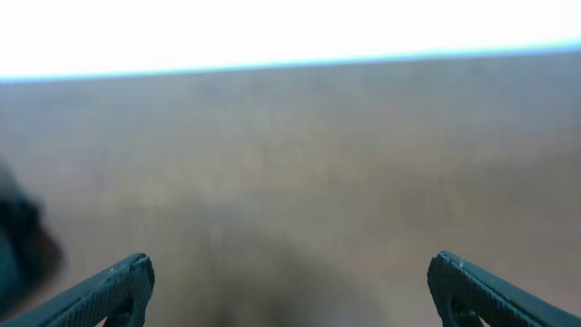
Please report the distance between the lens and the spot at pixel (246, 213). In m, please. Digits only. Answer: 0.296
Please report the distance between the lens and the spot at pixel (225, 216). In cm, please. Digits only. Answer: 29.3
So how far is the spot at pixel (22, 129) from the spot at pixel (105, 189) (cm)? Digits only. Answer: 19.9
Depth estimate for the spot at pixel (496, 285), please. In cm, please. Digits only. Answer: 6.9
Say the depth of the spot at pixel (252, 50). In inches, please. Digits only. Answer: 22.2
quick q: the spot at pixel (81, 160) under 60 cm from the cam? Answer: yes
